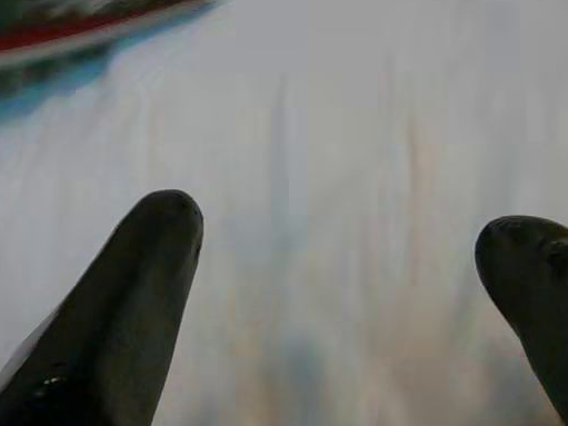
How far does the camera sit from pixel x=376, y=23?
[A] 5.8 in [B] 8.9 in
[B] 8.9 in
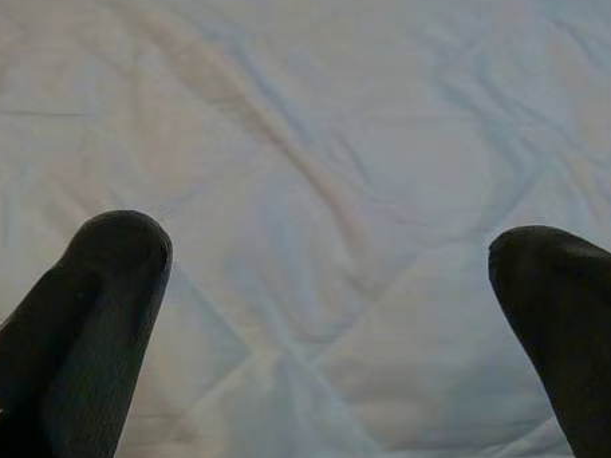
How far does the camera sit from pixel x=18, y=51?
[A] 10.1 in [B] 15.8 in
[B] 15.8 in
